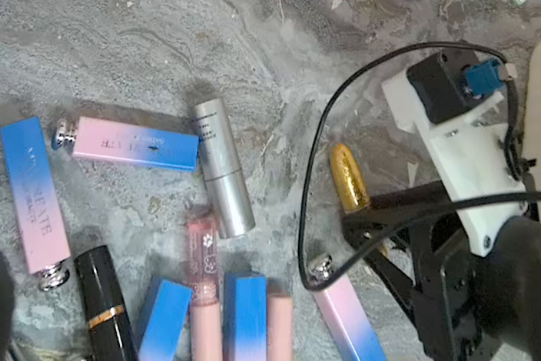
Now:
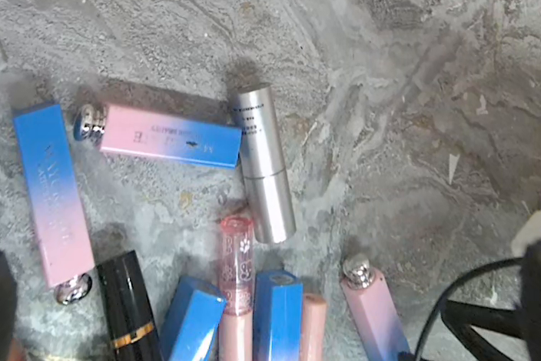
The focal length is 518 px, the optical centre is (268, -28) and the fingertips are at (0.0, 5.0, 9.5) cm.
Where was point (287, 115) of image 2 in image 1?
[245, 128]
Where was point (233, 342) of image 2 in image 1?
[202, 333]
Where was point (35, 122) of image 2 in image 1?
[15, 131]
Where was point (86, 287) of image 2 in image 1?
[63, 276]
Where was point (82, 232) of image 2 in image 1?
[59, 227]
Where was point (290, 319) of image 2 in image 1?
[254, 310]
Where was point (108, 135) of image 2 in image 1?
[79, 142]
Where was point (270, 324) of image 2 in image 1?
[236, 316]
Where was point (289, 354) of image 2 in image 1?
[256, 346]
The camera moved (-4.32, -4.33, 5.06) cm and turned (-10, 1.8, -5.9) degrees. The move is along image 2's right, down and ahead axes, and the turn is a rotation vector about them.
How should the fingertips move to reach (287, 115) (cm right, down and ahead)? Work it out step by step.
Same point in image 1: (245, 128)
Lens distortion: small
With the camera's turn undone = (245, 128) rotated by (10, -1.8, 5.9) degrees = (219, 30)
Parallax in y = 30 - 115 = -85 px
Pixels from centre = 30 - (-28) = 58 px
Depth = (focal length * move down - pixels from centre * move ahead) / parallax = (518 * (-4.33) - 58 * 5.06) / (-85) = (-2242.94 - 293.48) / (-85) = -2536.42 / (-85) = 29.8 cm
Right of the camera ~ 1.1 cm
Down from the camera ~ 7.6 cm
From the fingertips = (right, down, depth) - fingertips = (1.1, 7.6, 29.8) - (0.0, 5.0, 9.5) = (1.1, 2.6, 20.3) cm
Between the fingers? no
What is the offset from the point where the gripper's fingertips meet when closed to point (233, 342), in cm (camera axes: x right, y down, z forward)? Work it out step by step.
Same point in image 1: (202, 333)
Lens distortion: small
With the camera's turn undone = (202, 333) rotated by (10, -1.8, 5.9) degrees = (163, 205)
Parallax in y = 205 - 342 = -137 px
Pixels from centre = 205 - (-28) = 233 px
Depth = (focal length * move down - pixels from centre * move ahead) / parallax = (518 * (-4.33) - 233 * 5.06) / (-137) = (-2242.94 - 1178.98) / (-137) = -3421.92 / (-137) = 25.0 cm
Right of the camera ~ -1.6 cm
Down from the camera ~ 16.7 cm
From the fingertips = (right, down, depth) - fingertips = (-1.6, 16.7, 25.0) - (0.0, 5.0, 9.5) = (-1.6, 11.7, 15.5) cm
Between the fingers? no
